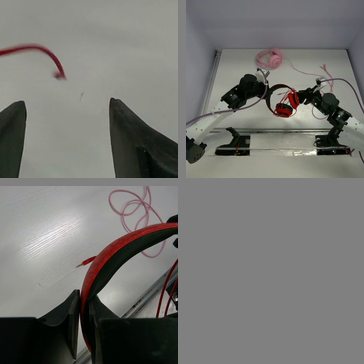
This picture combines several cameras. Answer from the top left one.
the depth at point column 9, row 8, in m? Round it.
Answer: 0.60 m
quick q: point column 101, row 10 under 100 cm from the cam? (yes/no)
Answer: yes
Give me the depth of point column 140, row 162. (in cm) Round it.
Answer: 8 cm
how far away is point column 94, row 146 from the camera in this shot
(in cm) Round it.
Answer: 39 cm
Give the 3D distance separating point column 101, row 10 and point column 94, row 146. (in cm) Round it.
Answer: 21 cm
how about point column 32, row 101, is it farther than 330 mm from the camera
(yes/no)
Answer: yes
